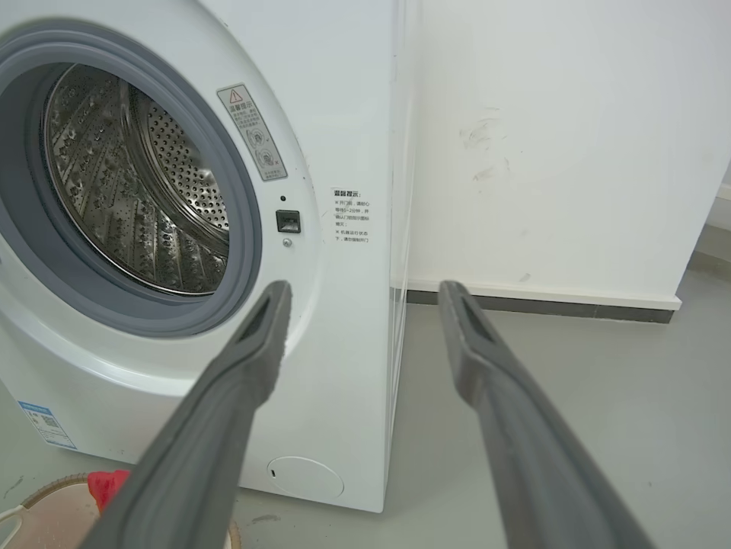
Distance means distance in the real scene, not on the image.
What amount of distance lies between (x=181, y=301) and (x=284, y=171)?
29.1 centimetres

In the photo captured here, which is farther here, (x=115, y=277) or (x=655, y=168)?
(x=655, y=168)

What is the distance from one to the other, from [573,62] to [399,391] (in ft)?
2.436

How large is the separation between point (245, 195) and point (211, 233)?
468mm

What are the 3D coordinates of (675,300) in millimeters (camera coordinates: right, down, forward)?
(765, 65, 917)

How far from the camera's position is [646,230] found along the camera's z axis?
33.52 inches

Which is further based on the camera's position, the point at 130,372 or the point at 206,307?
the point at 130,372

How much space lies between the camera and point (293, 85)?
274mm

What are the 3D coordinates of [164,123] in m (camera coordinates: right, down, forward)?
(-0.391, -0.294, 0.709)

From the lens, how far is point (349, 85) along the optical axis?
26.8 centimetres

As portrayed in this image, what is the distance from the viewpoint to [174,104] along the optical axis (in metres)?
0.310

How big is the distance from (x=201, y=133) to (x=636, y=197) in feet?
2.936

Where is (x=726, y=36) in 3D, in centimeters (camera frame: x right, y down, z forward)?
(65.9, -43.5, 64.7)

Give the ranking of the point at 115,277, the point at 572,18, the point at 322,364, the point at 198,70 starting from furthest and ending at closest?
the point at 572,18, the point at 115,277, the point at 322,364, the point at 198,70

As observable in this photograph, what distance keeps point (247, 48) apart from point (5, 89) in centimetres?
27.5

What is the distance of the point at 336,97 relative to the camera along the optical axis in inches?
10.79

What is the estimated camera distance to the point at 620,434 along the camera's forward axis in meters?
0.696

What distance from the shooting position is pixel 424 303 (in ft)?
3.497

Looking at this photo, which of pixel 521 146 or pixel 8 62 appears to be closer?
pixel 8 62

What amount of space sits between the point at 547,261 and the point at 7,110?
1011 millimetres

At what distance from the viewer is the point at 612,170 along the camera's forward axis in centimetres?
80.3

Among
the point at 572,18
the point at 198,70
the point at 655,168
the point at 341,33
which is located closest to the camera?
the point at 341,33

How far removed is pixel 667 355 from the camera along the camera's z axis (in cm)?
86.7
